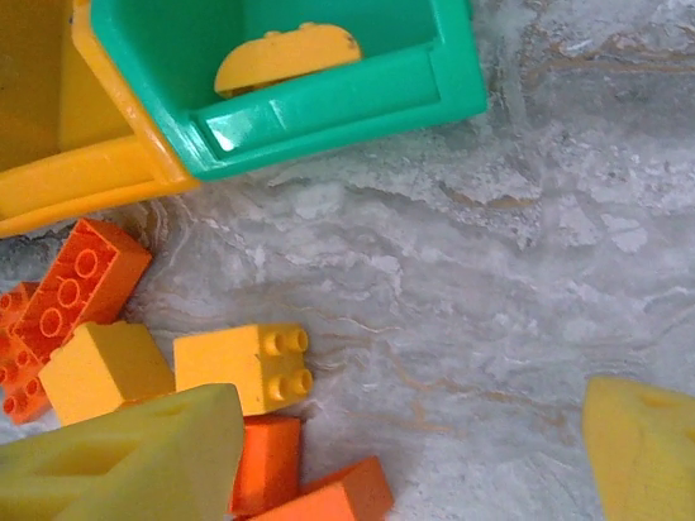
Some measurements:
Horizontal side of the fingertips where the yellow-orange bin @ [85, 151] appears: left
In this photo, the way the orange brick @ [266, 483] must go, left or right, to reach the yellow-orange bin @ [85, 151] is left.
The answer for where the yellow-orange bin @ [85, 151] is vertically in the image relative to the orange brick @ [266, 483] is up.
